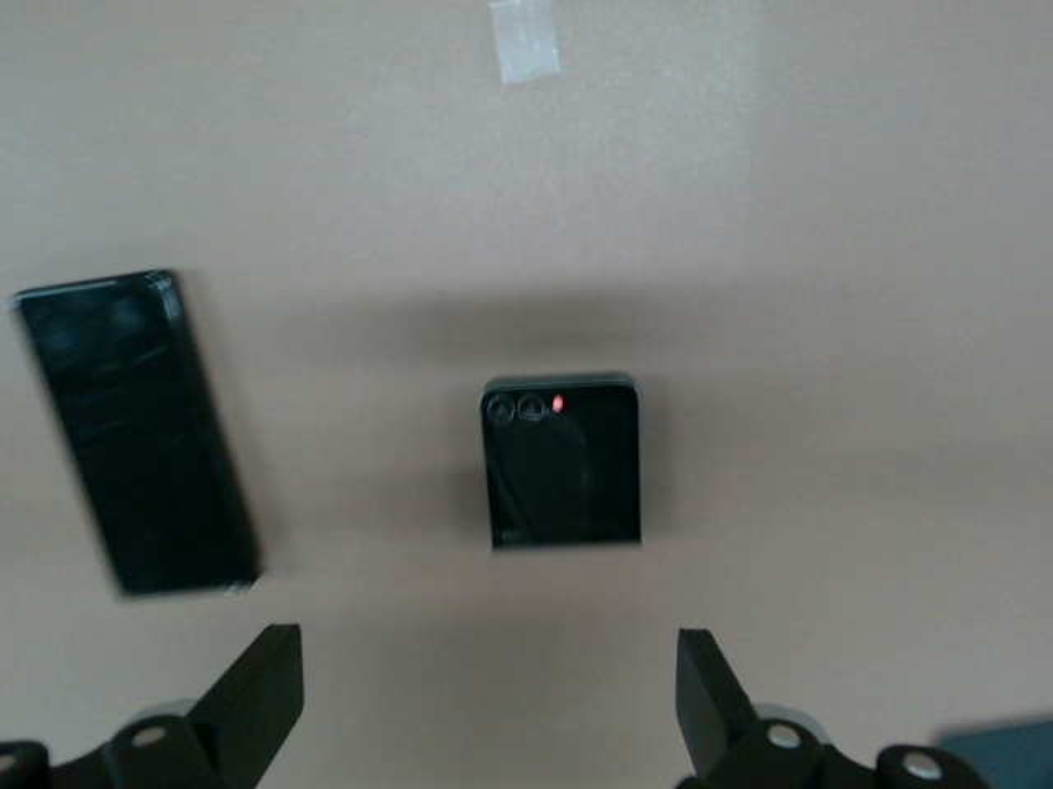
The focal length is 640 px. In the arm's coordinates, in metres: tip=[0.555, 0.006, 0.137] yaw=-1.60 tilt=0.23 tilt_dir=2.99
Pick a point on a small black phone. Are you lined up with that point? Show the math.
Small black phone: at (565, 470)
Going straight down, the gripper lands at: (516, 450)
Offset right in the picture ≈ 0.022 m
Offset up in the picture ≈ -0.010 m
Picture right, in the arm's axes = (cos(yaw), sin(yaw)) = (cos(-1.60), sin(-1.60)) = (-0.029, -1.000)
Picture up, in the arm's axes = (-sin(yaw), cos(yaw)) = (1.000, -0.029)
Move = offset right × picture right + offset up × picture up = 0.022 × (-0.029, -1.000) + (-0.010) × (1.000, -0.029) = (-0.011, -0.022) m
New position = tip + move = (0.555, 0.006) + (-0.011, -0.022) = (0.544, -0.016) m
Length of the move = √((-0.011)² + (-0.022)²) = 0.025 m
Lined up (within 0.02 m)? 0.025 ≥ 0.02, so no
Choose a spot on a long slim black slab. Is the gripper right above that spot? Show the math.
Long slim black slab: at (135, 434)
Going straight down, the gripper lands at: (516, 450)
Offset right in the picture ≈ -0.180 m
Offset up in the picture ≈ 0.005 m
Picture right, in the arm's axes = (cos(yaw), sin(yaw)) = (cos(-1.60), sin(-1.60)) = (-0.029, -1.000)
Picture up, in the arm's axes = (-sin(yaw), cos(yaw)) = (1.000, -0.029)
Move = offset right × picture right + offset up × picture up = -0.180 × (-0.029, -1.000) + 0.005 × (1.000, -0.029) = (0.010, 0.180) m
New position = tip + move = (0.555, 0.006) + (0.010, 0.180) = (0.565, 0.186) m
Length of the move = √(0.010² + 0.180²) = 0.180 m
Lined up (within 0.02 m)? 0.180 ≥ 0.02, so no
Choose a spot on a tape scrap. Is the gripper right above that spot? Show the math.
Tape scrap: at (527, 38)
Going straight down, the gripper lands at: (516, 450)
Offset right in the picture ≈ 0.007 m
Offset up in the picture ≈ 0.168 m
Picture right, in the arm's axes = (cos(yaw), sin(yaw)) = (cos(-1.60), sin(-1.60)) = (-0.029, -1.000)
Picture up, in the arm's axes = (-sin(yaw), cos(yaw)) = (1.000, -0.029)
Move = offset right × picture right + offset up × picture up = 0.007 × (-0.029, -1.000) + 0.168 × (1.000, -0.029) = (0.168, -0.012) m
New position = tip + move = (0.555, 0.006) + (0.168, -0.012) = (0.723, -0.006) m
Length of the move = √(0.168² + (-0.012)²) = 0.168 m
Lined up (within 0.02 m)? 0.168 ≥ 0.02, so no
